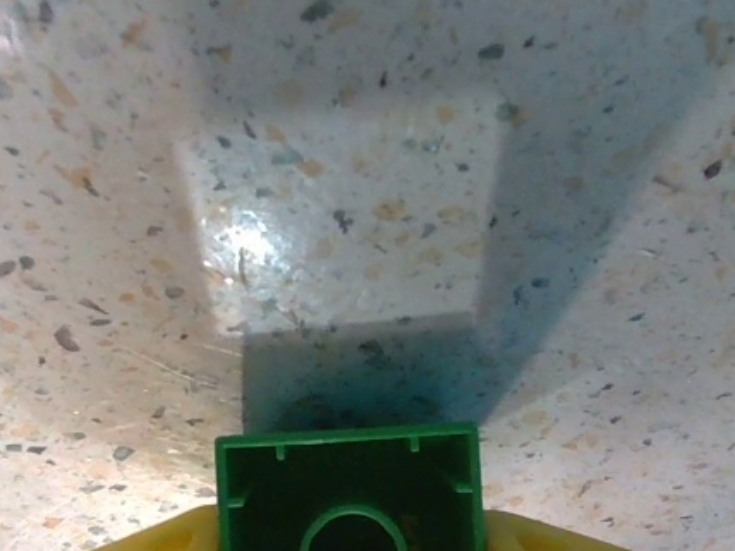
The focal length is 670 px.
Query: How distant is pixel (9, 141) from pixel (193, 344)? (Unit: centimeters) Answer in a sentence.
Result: The segment joining pixel (193, 344) and pixel (9, 141) has a length of 3.1cm.
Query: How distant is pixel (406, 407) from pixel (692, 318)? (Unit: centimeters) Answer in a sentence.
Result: The segment joining pixel (692, 318) and pixel (406, 407) has a length of 4.0cm.
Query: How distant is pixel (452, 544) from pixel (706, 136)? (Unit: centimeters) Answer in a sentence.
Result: The segment joining pixel (706, 136) and pixel (452, 544) has a length of 5.6cm.
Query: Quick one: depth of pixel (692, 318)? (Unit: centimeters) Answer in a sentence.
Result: The camera sees pixel (692, 318) at a depth of 8.9cm.
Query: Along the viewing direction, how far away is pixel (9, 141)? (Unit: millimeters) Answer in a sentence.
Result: Pixel (9, 141) appears at a camera distance of 61mm.
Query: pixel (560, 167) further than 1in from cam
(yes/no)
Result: yes
